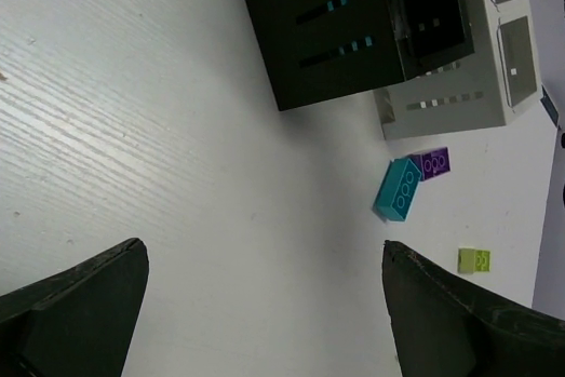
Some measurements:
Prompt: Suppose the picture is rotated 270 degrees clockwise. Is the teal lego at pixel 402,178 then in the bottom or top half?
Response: top

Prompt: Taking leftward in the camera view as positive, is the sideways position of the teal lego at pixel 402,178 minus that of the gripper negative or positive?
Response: negative

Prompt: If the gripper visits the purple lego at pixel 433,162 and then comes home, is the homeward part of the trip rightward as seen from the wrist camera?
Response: no

